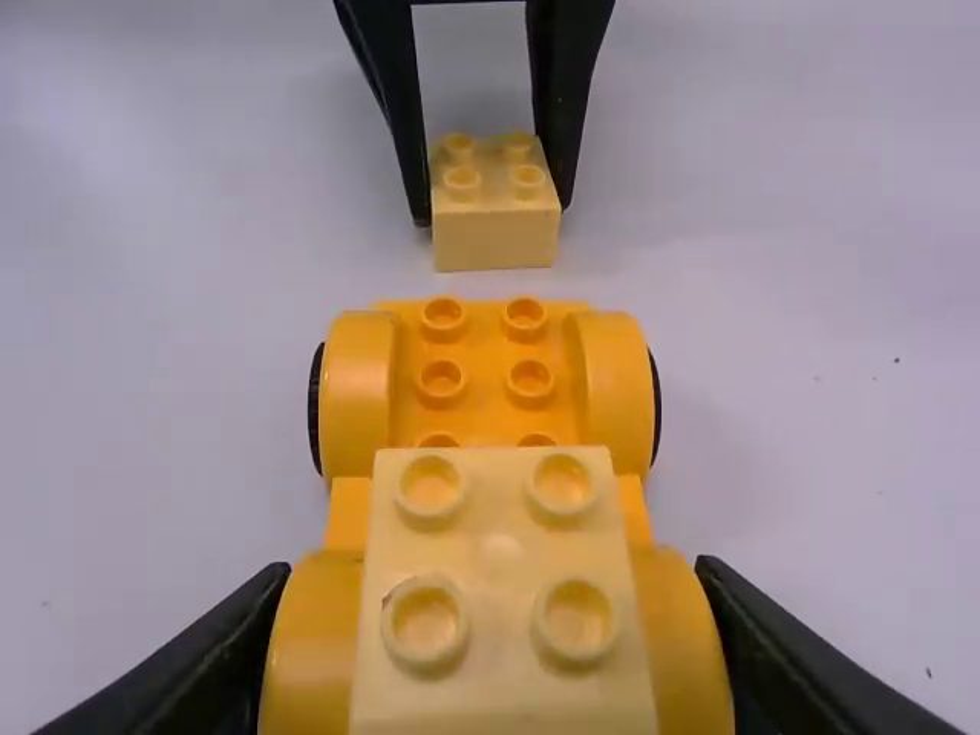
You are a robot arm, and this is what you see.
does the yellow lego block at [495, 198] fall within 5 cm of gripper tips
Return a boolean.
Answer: False
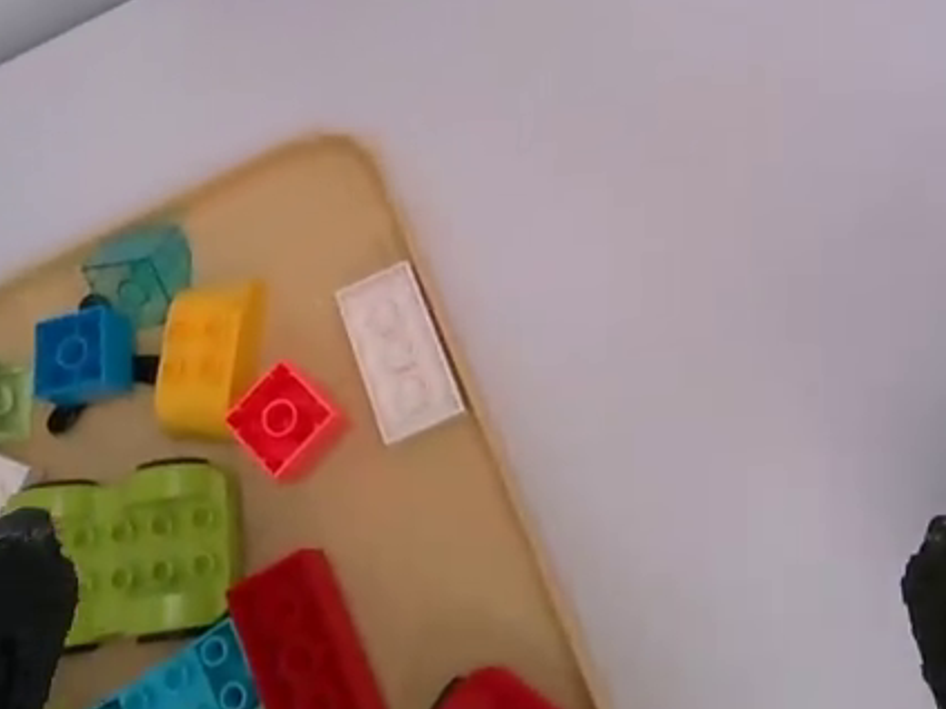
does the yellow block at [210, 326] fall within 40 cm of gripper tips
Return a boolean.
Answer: True
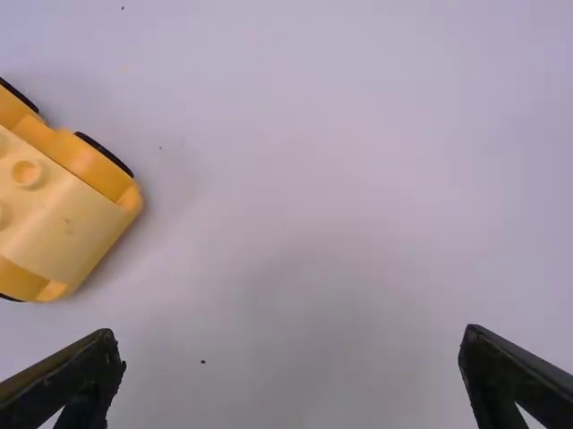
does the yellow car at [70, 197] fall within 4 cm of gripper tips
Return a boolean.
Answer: False
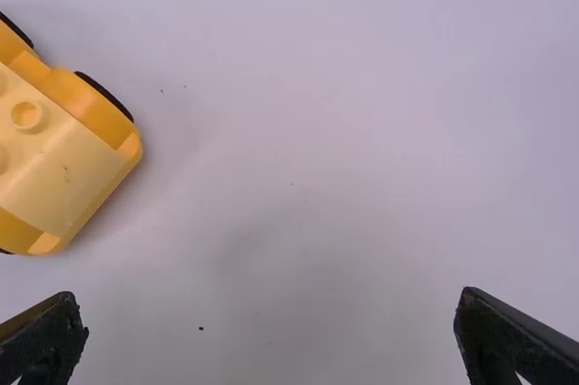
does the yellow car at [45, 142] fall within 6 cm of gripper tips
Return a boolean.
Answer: False
